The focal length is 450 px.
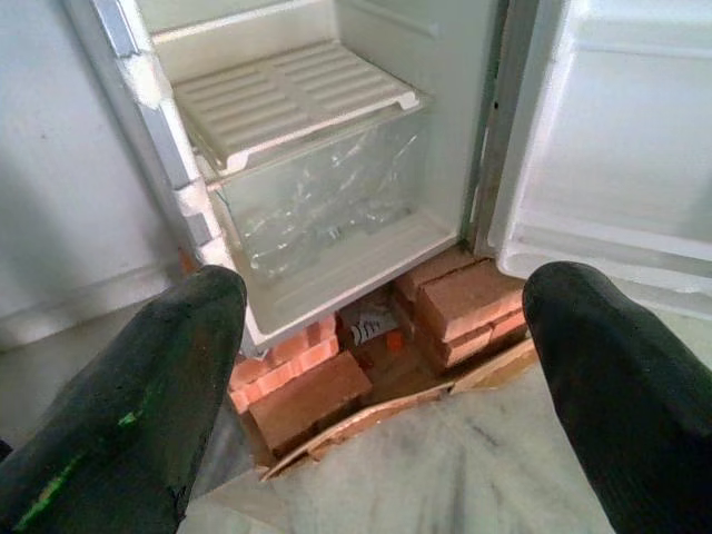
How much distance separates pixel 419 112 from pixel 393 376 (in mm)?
482

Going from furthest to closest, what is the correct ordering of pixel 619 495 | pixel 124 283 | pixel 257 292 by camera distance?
pixel 124 283, pixel 257 292, pixel 619 495

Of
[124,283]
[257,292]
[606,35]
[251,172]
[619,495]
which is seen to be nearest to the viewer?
[619,495]

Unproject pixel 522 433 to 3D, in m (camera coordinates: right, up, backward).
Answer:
(0.292, -0.302, -0.793)

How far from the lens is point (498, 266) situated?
681mm

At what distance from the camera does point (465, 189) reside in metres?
0.726

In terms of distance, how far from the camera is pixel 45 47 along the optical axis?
0.672 metres

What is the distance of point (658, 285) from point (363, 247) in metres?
0.431

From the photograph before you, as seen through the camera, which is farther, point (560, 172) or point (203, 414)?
point (560, 172)

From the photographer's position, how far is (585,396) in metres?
0.078

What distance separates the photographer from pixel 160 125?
0.394 m

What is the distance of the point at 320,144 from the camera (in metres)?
0.603

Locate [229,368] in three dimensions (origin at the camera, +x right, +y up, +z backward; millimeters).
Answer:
(-27, -22, -94)

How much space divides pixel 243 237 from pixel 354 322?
1.281 feet

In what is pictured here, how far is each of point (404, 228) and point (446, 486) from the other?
439 millimetres

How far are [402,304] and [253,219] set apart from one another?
1.212 ft

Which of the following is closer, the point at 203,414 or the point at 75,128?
the point at 203,414

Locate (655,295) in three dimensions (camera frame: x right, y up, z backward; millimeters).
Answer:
(394, -44, -592)

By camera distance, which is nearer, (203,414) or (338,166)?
(203,414)

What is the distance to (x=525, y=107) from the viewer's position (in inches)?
21.06

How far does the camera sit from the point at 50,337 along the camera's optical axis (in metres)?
0.970

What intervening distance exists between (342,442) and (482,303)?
0.344 meters

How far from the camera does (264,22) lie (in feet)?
2.366
